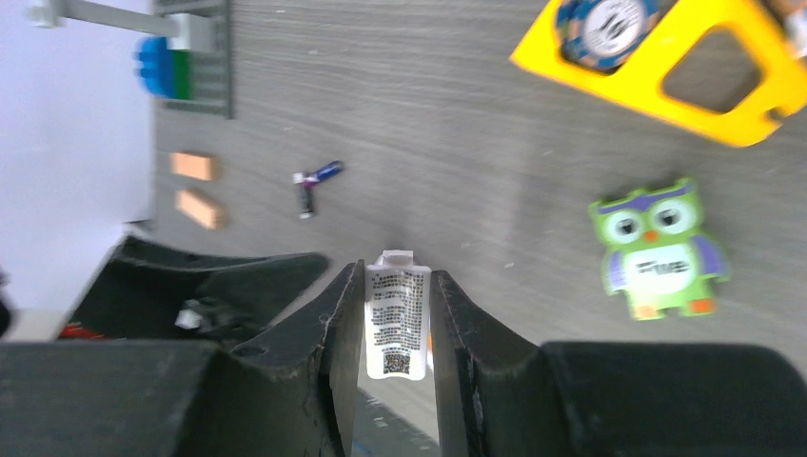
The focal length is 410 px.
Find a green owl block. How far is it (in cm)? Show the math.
Location: (662, 261)
Edge pixels: (646, 190), (673, 306)
Size in the image = sqrt((673 - 646)^2 + (306 - 190)^2) = 119 px
True size ≈ 6.2 cm
Distance from the camera = focal length * true size / size in the image = 410 * 6.2 / 119 = 21.4 cm
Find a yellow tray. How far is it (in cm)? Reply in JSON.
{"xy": [738, 128], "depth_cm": 18.6}
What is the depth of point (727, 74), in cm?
19.7
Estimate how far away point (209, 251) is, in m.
0.506
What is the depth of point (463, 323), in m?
0.092
